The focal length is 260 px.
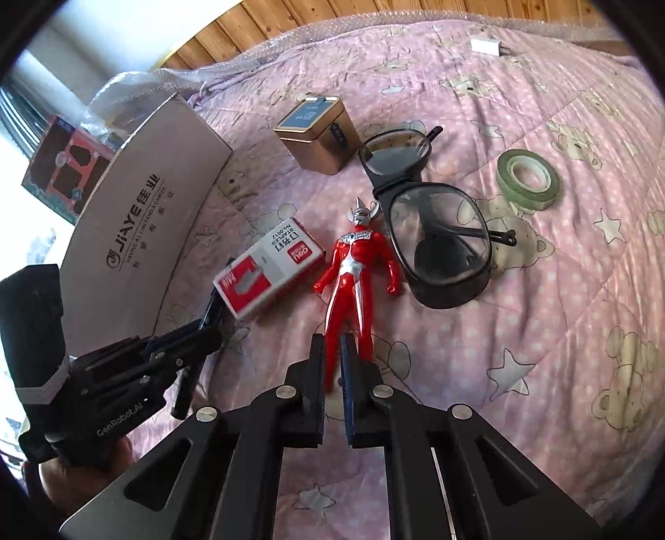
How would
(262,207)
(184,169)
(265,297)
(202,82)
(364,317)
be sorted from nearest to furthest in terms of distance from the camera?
(364,317)
(265,297)
(262,207)
(184,169)
(202,82)

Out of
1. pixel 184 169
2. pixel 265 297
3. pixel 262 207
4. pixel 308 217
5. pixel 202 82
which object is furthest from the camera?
pixel 202 82

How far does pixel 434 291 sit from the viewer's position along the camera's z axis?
11.9 cm

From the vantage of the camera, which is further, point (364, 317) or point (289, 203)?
point (289, 203)

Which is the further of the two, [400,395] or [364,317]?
[364,317]

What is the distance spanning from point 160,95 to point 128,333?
2.631 ft

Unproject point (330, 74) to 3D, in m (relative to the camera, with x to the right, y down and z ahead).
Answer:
(0.001, -0.304, 0.301)

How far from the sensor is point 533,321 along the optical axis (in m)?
0.100

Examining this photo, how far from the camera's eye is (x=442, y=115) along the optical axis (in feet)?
0.590

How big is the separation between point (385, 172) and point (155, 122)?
25.0 cm

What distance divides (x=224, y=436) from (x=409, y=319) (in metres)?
0.105

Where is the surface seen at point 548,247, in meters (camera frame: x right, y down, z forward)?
(0.128, -0.016, 0.109)

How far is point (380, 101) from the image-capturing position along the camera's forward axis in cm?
22.2

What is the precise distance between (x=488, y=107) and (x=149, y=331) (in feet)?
1.345

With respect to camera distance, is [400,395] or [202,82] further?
[202,82]

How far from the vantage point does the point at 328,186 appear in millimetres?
196

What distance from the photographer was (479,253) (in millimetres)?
120

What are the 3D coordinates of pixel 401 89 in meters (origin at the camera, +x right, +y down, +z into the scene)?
(0.079, -0.204, 0.220)

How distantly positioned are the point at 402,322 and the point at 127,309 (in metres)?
0.254

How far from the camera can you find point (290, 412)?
72mm

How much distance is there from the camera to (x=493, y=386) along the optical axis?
0.097m

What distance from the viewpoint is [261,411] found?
6.7cm

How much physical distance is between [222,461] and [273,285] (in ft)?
0.376
